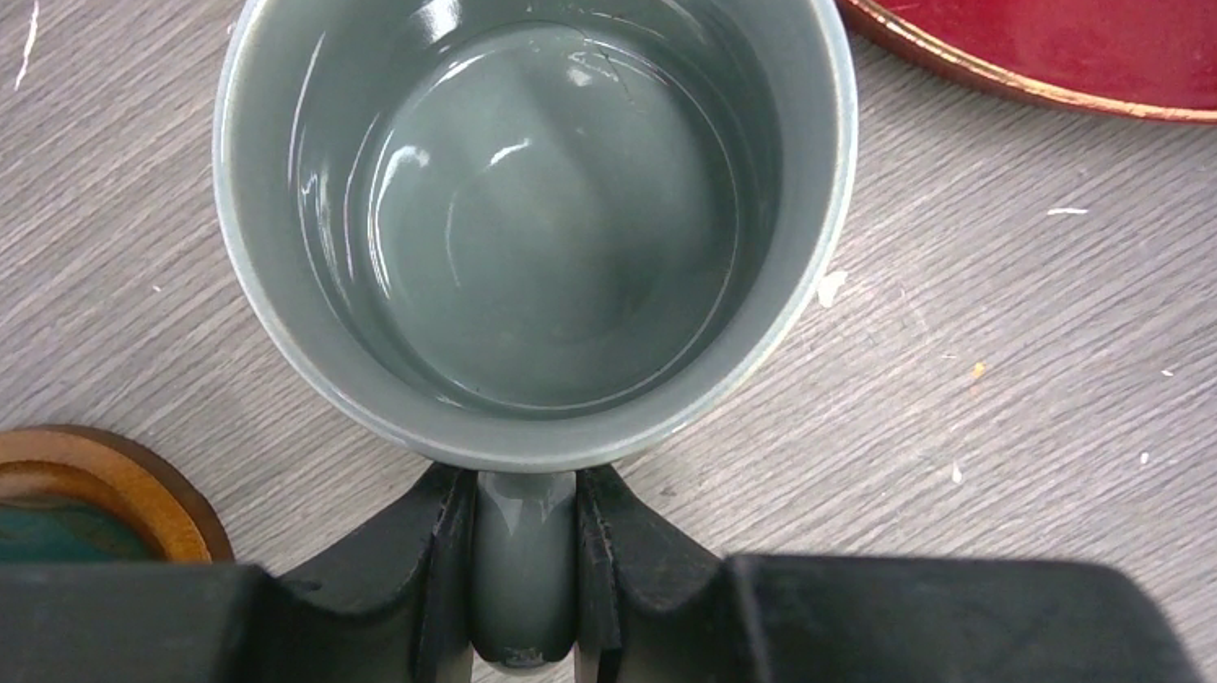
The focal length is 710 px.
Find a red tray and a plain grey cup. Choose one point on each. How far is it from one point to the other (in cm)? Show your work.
Red tray: at (1087, 46), depth ≈ 18.3 cm
Plain grey cup: at (536, 161), depth ≈ 12.6 cm
Difference in the image plane ≈ 15.3 cm
Depth difference = 18.3 - 12.6 = 5.7 cm
Straight-line distance = sqrt(difference in the image plane^2 + depth difference^2) = sqrt(15.3^2 + 5.7^2) = 16.3 cm
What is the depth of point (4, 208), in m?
0.208
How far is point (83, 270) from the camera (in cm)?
20.8
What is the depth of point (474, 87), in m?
0.125
